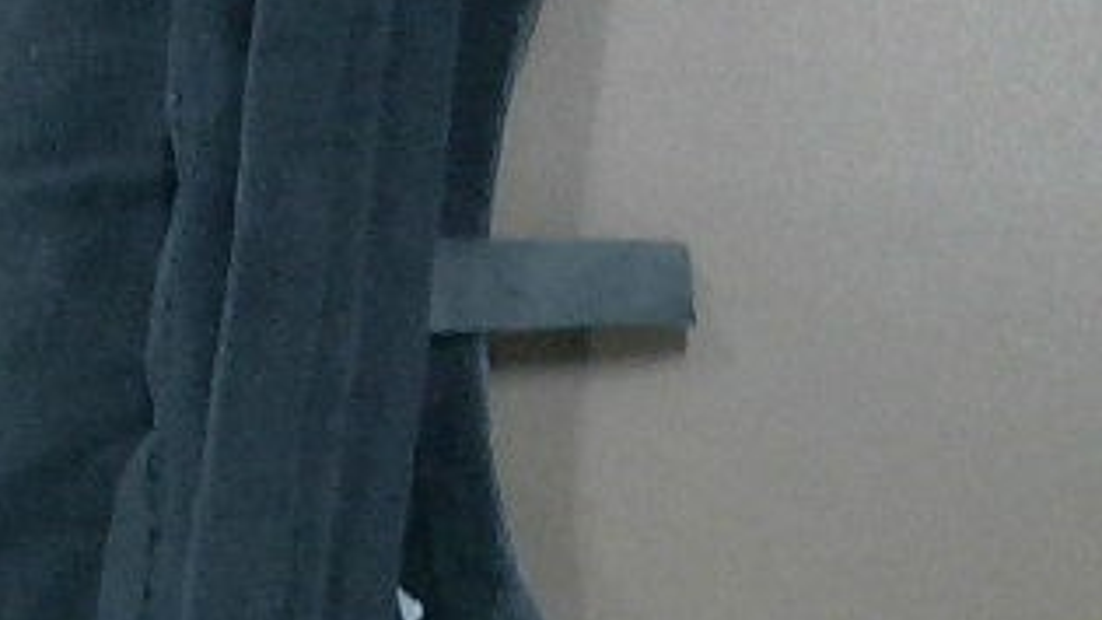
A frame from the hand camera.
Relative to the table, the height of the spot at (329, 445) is 2cm.
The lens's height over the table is 26cm.
